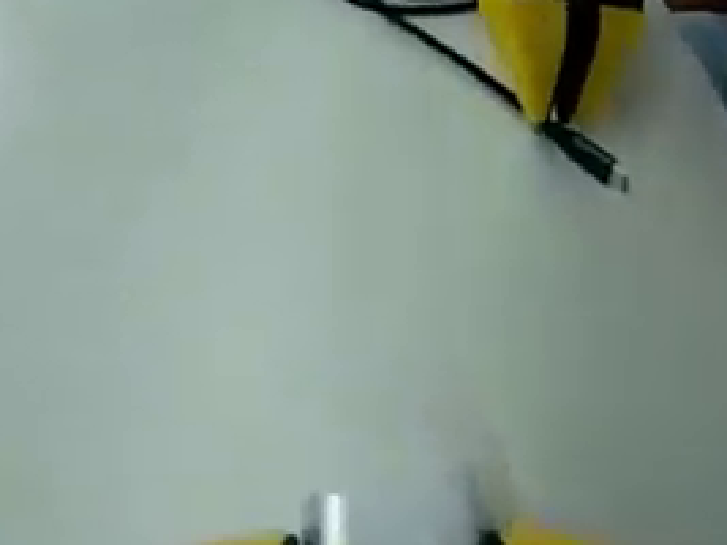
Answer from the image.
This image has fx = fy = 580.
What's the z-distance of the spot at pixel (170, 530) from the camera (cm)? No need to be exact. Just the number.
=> 14
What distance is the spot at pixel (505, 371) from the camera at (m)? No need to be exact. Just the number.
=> 0.15
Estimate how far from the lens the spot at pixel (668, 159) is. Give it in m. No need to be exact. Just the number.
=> 0.19
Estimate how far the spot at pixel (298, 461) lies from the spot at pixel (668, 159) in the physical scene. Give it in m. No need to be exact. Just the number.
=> 0.17
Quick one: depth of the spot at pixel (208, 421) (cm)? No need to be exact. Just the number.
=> 15
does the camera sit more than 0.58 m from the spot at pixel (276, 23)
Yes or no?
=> no
